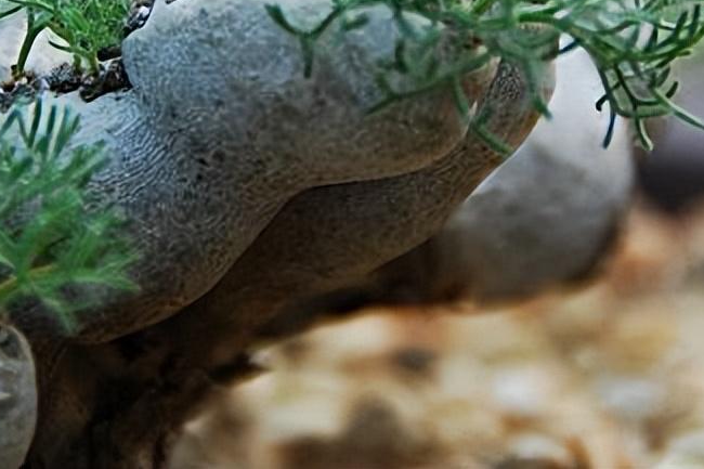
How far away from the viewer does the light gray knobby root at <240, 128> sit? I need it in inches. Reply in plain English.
Depth: 13.7 inches.

